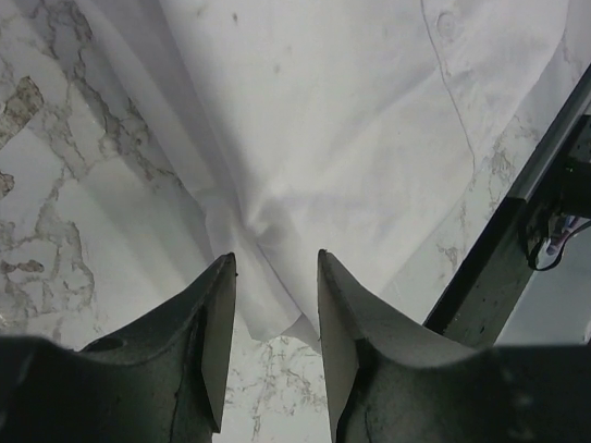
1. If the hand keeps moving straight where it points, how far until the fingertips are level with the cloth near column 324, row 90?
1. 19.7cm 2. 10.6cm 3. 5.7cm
3
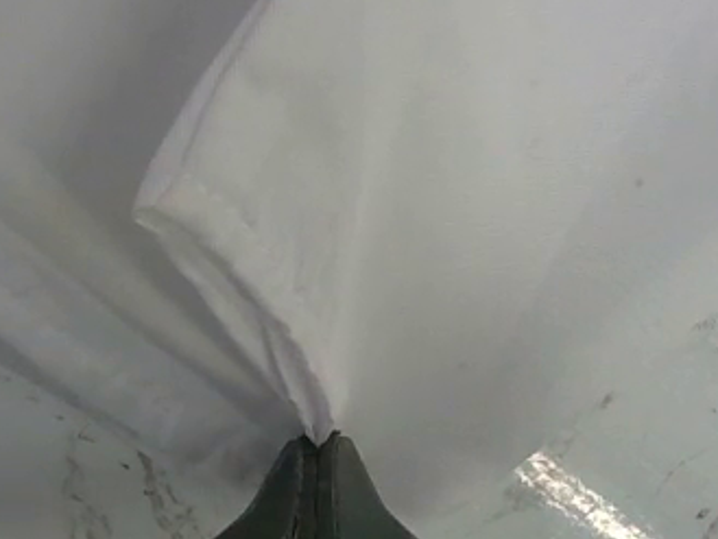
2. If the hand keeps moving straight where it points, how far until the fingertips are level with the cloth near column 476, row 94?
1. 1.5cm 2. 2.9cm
2
